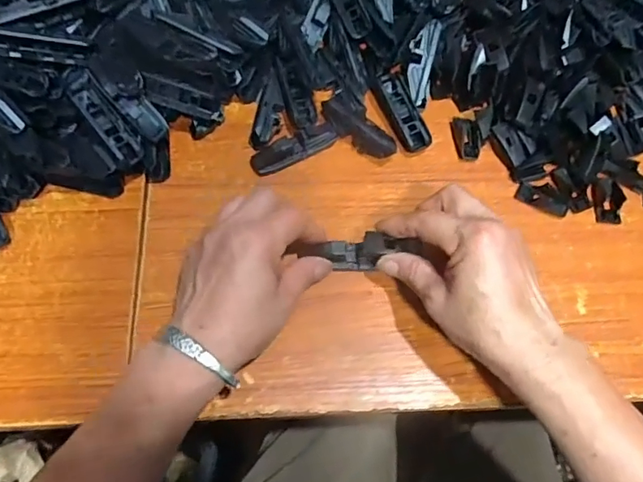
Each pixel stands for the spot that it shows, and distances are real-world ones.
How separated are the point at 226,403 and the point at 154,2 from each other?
1.021 feet

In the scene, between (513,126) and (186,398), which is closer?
(186,398)

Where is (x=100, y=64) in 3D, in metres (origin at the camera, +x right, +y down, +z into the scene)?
(-0.171, -0.136, 0.386)

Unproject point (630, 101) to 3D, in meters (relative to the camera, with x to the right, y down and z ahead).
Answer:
(0.275, -0.124, 0.445)

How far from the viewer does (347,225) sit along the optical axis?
1.314 ft

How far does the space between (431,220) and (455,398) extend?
0.425 feet

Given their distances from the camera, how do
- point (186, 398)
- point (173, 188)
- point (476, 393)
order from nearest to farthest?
point (186, 398), point (476, 393), point (173, 188)

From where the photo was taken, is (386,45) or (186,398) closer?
(186,398)

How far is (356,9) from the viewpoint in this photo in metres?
0.431

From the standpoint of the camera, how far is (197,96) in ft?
1.310

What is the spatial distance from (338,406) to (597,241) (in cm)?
24.6

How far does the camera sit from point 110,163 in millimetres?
375

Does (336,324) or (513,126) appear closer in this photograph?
(336,324)

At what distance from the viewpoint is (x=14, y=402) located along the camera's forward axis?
343 millimetres

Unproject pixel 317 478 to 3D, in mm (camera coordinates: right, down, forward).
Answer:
(-3, 203, 428)

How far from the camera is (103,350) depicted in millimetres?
359

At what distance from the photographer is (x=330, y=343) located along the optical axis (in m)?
0.367

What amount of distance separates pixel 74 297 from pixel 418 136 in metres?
0.301

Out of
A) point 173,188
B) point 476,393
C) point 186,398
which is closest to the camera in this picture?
point 186,398

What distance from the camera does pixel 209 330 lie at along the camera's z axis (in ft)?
0.981

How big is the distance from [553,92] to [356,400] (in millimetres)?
307

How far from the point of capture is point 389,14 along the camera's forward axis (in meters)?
0.443

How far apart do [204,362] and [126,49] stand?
253mm
